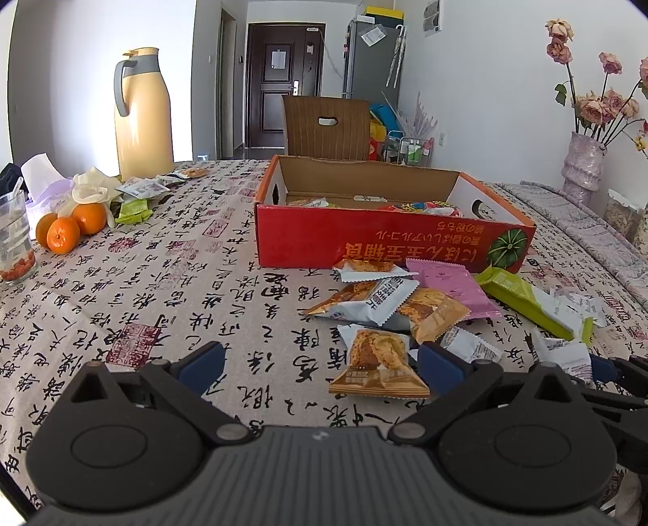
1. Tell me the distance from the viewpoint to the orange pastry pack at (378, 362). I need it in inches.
7.0 in
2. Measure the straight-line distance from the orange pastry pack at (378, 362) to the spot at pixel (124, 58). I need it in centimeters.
72.9 cm
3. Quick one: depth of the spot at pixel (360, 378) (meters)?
0.173 m
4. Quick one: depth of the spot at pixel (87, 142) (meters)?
2.266 m
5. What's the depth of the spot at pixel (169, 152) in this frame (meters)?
0.599 m
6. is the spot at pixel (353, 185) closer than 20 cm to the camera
no
